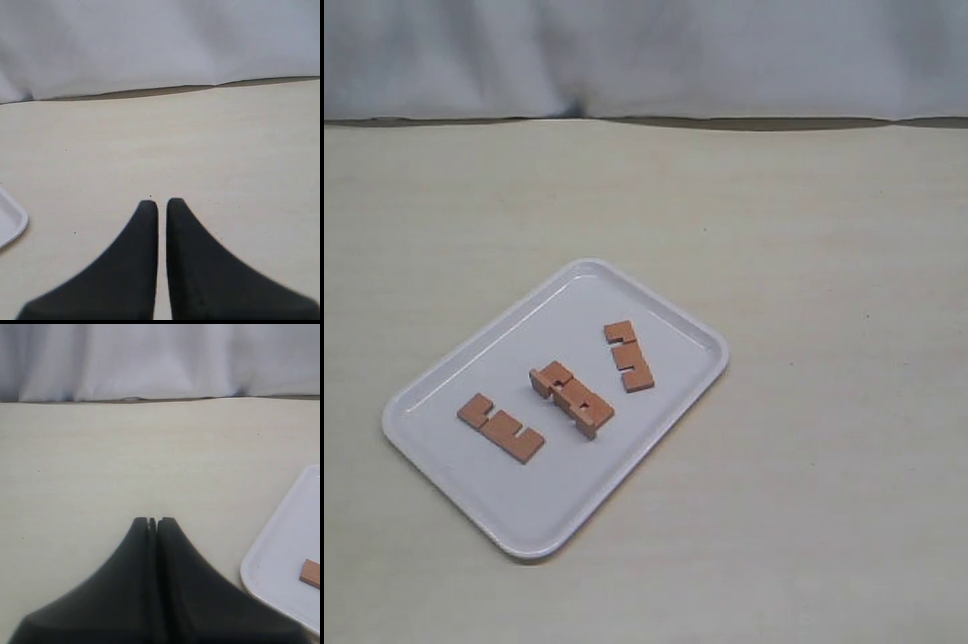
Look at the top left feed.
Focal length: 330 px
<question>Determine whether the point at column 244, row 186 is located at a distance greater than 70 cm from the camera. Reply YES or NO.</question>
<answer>NO</answer>
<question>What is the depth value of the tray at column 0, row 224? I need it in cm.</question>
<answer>40.1 cm</answer>
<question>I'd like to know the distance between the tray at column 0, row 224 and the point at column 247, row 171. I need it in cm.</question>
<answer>32.0 cm</answer>
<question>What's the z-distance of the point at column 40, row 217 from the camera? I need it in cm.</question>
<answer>40.8 cm</answer>
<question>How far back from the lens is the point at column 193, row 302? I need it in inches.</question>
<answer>2.2 in</answer>
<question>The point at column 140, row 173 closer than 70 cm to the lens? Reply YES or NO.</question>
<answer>YES</answer>
